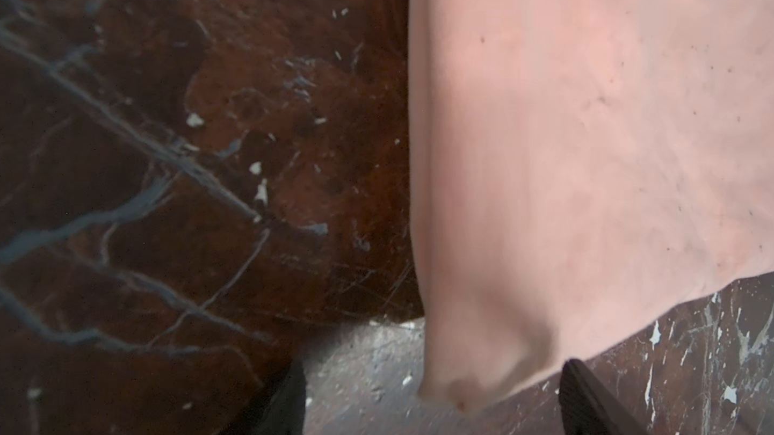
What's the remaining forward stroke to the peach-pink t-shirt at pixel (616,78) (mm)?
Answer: 57 mm.
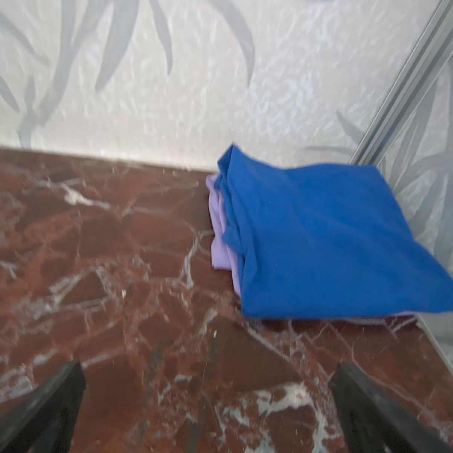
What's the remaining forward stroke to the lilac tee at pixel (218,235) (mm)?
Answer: 228 mm.
